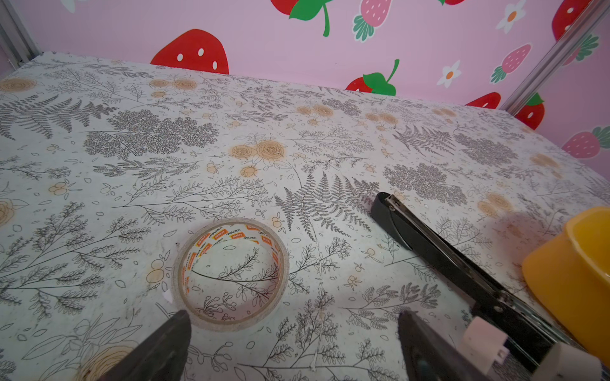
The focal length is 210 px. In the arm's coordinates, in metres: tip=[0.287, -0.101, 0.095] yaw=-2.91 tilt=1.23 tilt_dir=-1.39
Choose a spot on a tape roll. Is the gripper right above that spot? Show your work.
Tape roll: at (232, 270)
Spot straight below the gripper: (274, 361)
Gap right in the picture: about -0.043 m
Gap up in the picture: about 0.062 m
Picture right, in the arm's axes = (cos(yaw), sin(yaw)) = (cos(-2.91), sin(-2.91)) = (-0.973, -0.230)
Picture up, in the arm's axes = (-sin(yaw), cos(yaw)) = (0.230, -0.973)
Move = gap right * picture right + gap up * picture up = -0.043 * (-0.973, -0.230) + 0.062 * (0.230, -0.973) = (0.056, -0.050) m
Goal = tip + move = (0.287, -0.101) + (0.056, -0.050) = (0.343, -0.151) m
Length of the move = sqrt(0.056^2 + (-0.050)^2) = 0.075 m
Lined up (within 0.02 m)? 0.075 >= 0.02, so no
